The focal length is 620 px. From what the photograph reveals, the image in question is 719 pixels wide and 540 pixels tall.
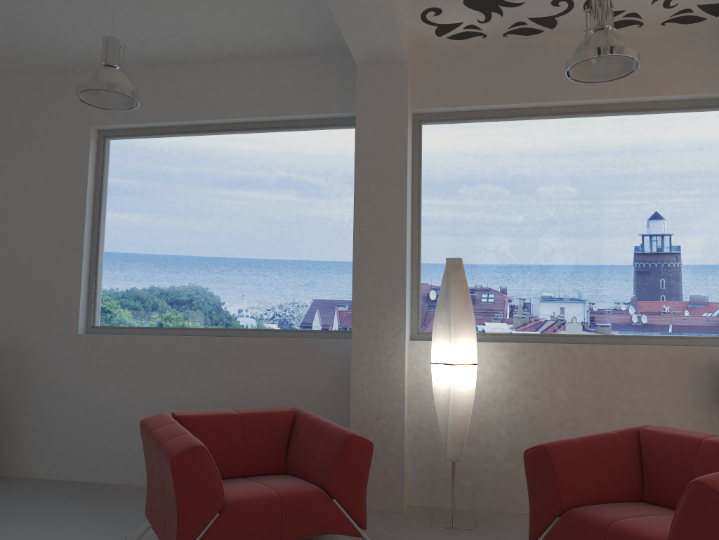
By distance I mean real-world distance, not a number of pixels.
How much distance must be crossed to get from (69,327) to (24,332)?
1.40ft

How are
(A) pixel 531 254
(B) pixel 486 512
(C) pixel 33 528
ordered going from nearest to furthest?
(C) pixel 33 528 < (B) pixel 486 512 < (A) pixel 531 254

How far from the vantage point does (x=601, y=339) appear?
4.53 m

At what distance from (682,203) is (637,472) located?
2094 millimetres

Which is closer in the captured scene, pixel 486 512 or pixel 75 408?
pixel 486 512

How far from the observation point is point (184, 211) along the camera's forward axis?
5.31m

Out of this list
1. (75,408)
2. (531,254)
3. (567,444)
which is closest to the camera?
(567,444)

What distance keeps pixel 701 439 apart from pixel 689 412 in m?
1.09

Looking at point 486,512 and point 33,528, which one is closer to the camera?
point 33,528

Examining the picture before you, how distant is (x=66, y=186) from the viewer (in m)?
5.42

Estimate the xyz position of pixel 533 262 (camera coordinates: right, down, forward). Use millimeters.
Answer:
(1314, -56, 4707)

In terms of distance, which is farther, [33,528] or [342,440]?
[33,528]

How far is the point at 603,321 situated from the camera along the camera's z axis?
4565mm

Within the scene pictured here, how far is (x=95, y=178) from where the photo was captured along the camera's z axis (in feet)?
18.0

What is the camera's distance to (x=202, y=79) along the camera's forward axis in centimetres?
527

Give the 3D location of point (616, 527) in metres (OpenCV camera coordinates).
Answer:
(1.19, 1.19, 2.88)

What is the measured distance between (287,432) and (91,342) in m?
2.18

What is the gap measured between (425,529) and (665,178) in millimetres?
3022

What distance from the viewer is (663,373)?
4.33 meters

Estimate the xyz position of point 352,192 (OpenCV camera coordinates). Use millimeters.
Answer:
(-60, -628, 5043)

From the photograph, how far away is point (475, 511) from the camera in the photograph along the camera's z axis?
14.6 ft

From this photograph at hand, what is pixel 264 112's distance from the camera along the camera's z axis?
5125 millimetres

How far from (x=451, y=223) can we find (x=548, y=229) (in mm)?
728
